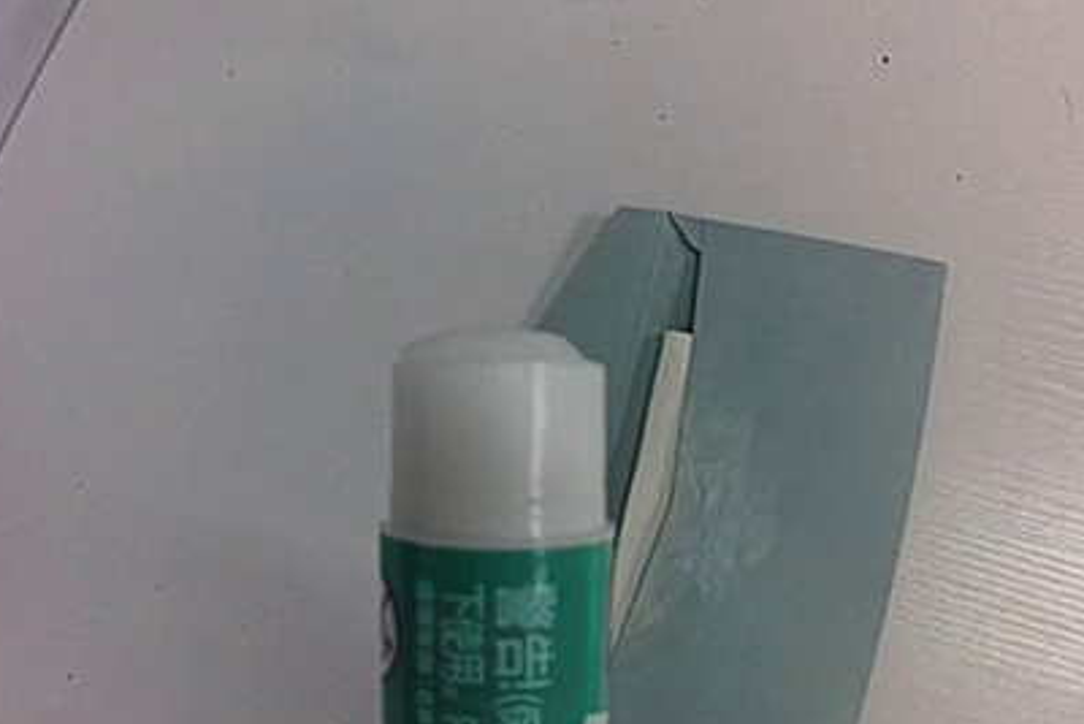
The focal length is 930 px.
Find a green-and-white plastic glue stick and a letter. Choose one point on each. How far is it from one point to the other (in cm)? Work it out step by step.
Green-and-white plastic glue stick: at (494, 657), depth ~ 6.7 cm
Letter: at (654, 454), depth ~ 32.9 cm
Offset in the image plane ~ 5.7 cm
Depth offset = 32.9 - 6.7 = 26.2 cm
Total distance = sqrt(offset in the image plane**2 + depth offset**2) = sqrt(5.7**2 + 26.2**2) = 26.8 cm
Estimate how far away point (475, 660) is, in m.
0.068
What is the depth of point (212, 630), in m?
0.364
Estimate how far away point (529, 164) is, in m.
0.381
